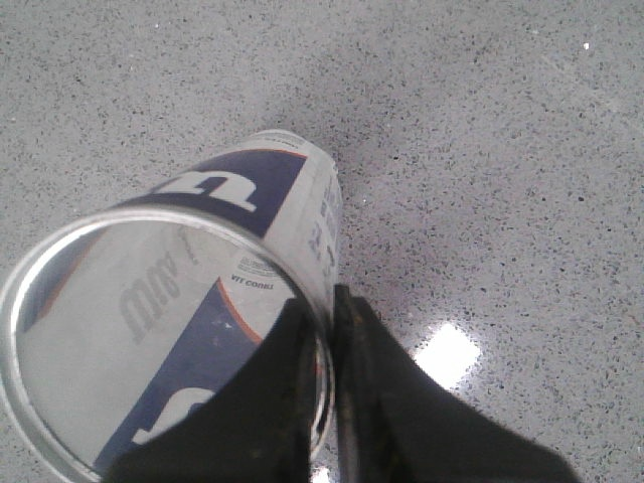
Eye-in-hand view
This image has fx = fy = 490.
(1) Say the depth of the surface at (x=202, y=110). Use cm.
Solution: 33.7 cm
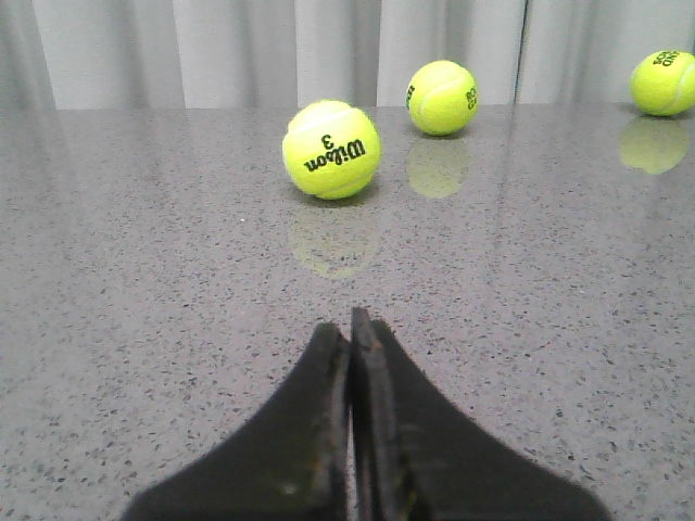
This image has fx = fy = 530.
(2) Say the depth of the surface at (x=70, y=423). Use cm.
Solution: 20.4 cm
